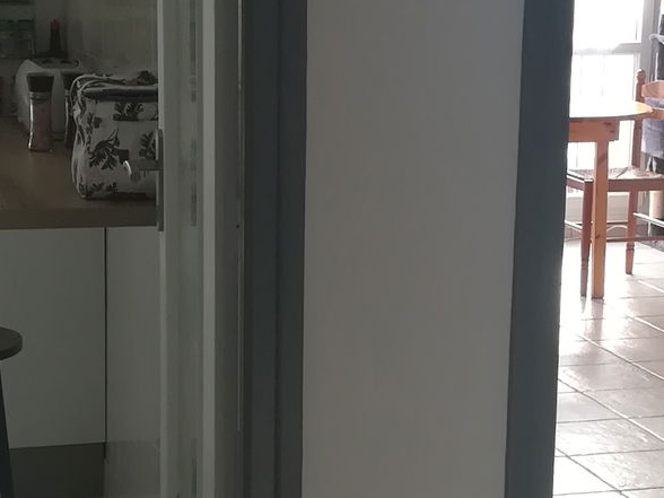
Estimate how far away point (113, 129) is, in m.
3.524
